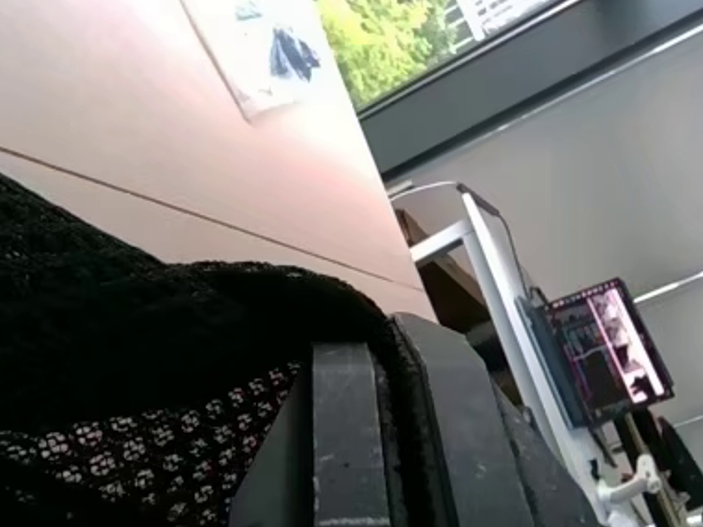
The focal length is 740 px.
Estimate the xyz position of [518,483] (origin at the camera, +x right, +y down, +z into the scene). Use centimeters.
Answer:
(1.5, 2.0, 6.6)

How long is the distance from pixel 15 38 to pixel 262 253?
17.6cm

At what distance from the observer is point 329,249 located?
0.527m

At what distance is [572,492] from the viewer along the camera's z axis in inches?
2.69

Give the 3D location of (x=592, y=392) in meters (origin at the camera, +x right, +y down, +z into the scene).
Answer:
(0.446, 0.242, 1.378)

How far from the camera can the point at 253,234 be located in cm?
42.4

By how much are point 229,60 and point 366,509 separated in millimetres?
467

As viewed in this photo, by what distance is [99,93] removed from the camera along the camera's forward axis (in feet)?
1.100

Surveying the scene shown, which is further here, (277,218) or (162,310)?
(277,218)

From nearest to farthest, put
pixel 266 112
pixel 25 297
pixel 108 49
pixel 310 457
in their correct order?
1. pixel 310 457
2. pixel 25 297
3. pixel 108 49
4. pixel 266 112

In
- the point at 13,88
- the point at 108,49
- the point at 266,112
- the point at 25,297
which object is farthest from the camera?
the point at 266,112

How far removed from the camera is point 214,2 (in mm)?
508

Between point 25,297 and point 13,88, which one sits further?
point 13,88

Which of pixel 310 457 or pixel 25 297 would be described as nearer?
pixel 310 457

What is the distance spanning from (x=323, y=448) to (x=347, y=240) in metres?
0.503

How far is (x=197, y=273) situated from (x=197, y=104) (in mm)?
357

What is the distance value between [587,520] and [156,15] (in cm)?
42.9

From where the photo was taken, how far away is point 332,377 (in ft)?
0.251

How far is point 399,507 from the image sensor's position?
0.065 metres

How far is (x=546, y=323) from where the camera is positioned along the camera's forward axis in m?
1.392

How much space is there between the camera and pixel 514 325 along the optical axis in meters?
1.309

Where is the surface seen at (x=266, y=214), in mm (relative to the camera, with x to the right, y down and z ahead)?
(-53, -30, 453)
